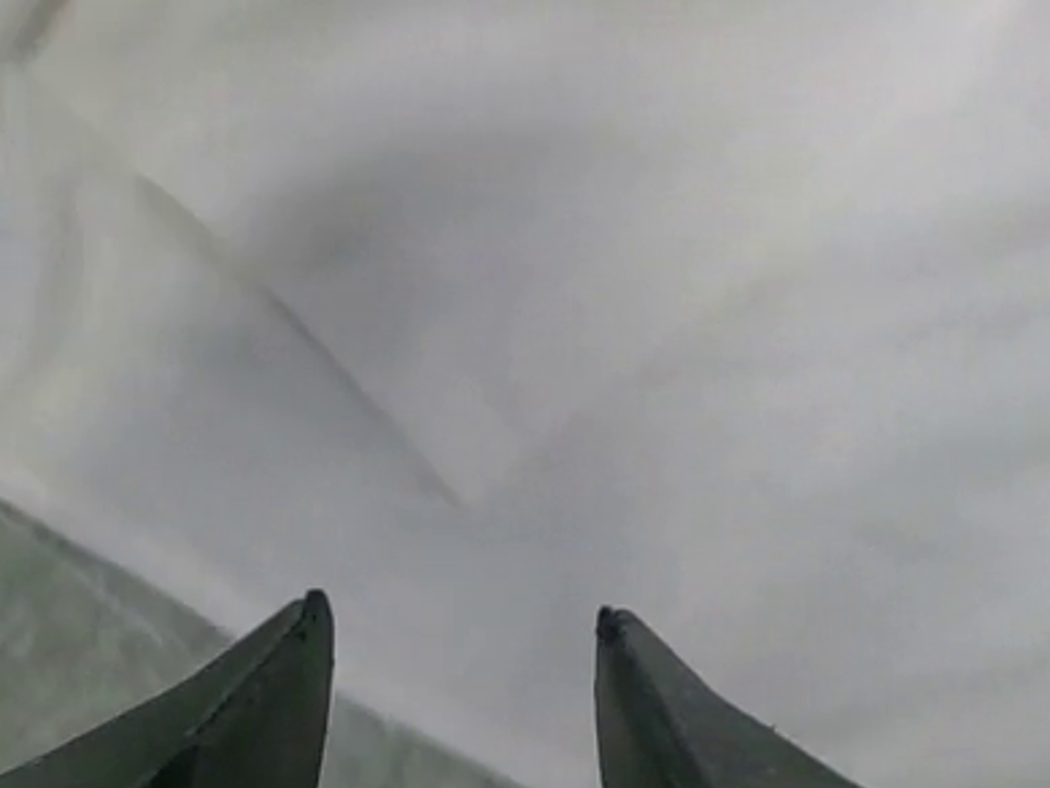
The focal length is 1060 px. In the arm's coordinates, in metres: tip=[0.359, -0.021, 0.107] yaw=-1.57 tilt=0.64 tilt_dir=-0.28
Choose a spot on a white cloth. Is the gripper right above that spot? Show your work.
White cloth: at (492, 246)
Spot straight below the gripper: (393, 465)
Offset right in the picture ≈ 0.023 m
Offset up in the picture ≈ 0.049 m
Picture right, in the arm's axes = (cos(yaw), sin(yaw)) = (cos(-1.57), sin(-1.57)) = (0.001, -1.000)
Picture up, in the arm's axes = (-sin(yaw), cos(yaw)) = (1.000, 0.001)
Move = offset right × picture right + offset up × picture up = 0.023 × (0.001, -1.000) + 0.049 × (1.000, 0.001) = (0.049, -0.023) m
Goal = tip + move = (0.359, -0.021) + (0.049, -0.023) = (0.408, -0.044) m
Length of the move = √(0.049² + (-0.023)²) = 0.054 m
Lined up (within 0.02 m)? 0.054 ≥ 0.02, so no
